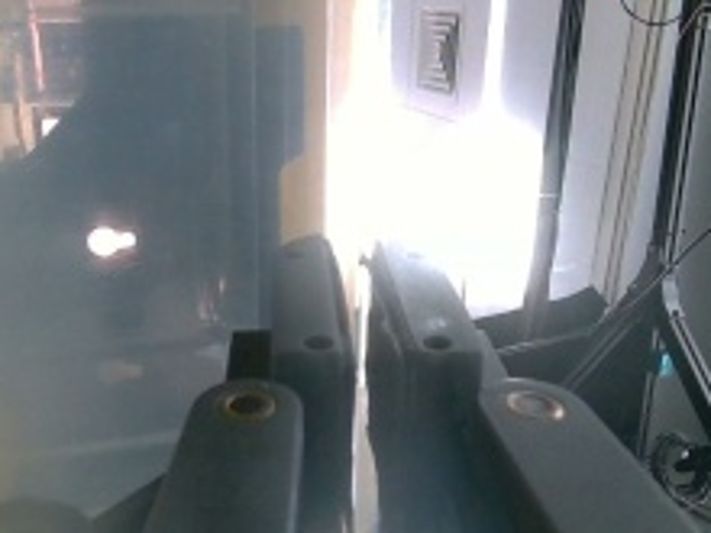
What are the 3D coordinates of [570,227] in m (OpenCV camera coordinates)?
(0.607, -0.112, 2.066)

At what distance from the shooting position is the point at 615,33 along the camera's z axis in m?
1.89

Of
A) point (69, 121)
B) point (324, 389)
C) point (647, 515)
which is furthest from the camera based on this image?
point (69, 121)

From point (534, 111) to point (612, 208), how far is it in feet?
1.32

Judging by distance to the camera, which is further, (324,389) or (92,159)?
(92,159)

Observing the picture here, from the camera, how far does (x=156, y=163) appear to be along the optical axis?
0.376 feet

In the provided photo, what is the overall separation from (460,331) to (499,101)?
2.64 m

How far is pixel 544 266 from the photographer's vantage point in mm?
2004

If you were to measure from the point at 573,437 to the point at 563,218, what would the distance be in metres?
2.05

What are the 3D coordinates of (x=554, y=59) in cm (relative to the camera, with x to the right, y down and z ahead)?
(48.2, -50.8, 176.0)

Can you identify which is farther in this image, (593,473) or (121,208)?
(121,208)

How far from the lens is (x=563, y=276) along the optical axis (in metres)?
2.11

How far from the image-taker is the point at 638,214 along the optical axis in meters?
2.06

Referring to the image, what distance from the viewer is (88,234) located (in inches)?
4.46

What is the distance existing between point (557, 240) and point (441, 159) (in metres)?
0.86

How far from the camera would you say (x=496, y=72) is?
2590 millimetres

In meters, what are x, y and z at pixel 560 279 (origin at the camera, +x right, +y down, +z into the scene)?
(0.592, 0.037, 2.114)

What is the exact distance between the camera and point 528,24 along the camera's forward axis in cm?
246.4

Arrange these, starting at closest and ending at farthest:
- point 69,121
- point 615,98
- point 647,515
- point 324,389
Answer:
1. point 647,515
2. point 324,389
3. point 69,121
4. point 615,98

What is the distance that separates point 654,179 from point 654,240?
13.9 cm

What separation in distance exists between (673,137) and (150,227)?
1432mm

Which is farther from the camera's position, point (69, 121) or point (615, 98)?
point (615, 98)

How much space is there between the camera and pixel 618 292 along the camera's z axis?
2111 millimetres
